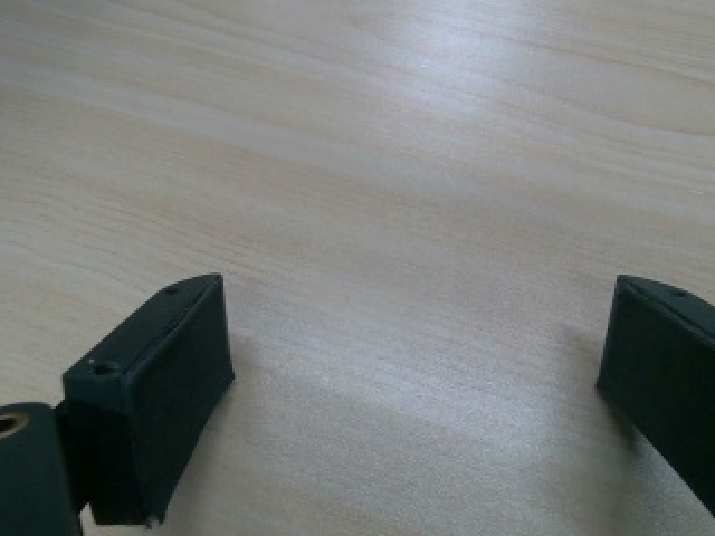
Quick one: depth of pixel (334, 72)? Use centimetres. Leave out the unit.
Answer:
15.1
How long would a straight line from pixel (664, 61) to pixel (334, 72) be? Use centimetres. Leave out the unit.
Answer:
10.4
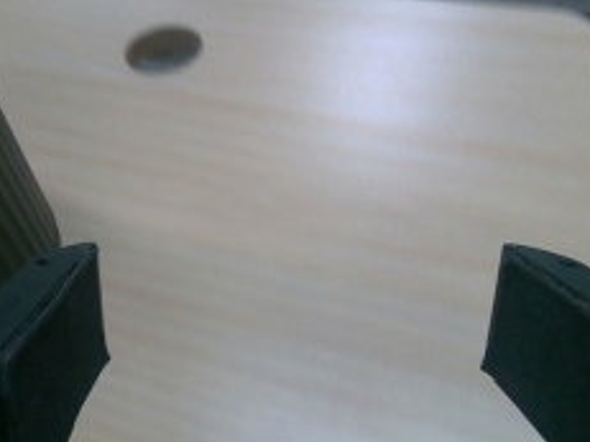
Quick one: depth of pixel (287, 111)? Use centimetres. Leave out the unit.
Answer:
30.7
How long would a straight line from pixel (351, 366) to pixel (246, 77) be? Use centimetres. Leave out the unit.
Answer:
18.5
